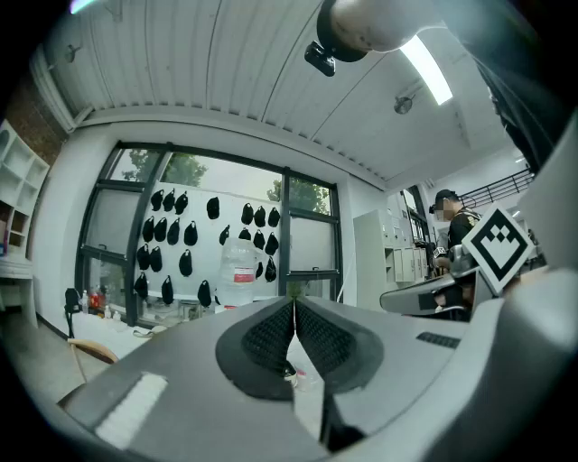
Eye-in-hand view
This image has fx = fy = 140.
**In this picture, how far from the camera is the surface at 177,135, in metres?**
1.200 m

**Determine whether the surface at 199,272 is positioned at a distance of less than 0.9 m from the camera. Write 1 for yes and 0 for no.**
0

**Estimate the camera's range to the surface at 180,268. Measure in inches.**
44.9 in

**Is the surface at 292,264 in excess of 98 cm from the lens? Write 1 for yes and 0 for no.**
1

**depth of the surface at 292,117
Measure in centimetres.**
139.7 cm

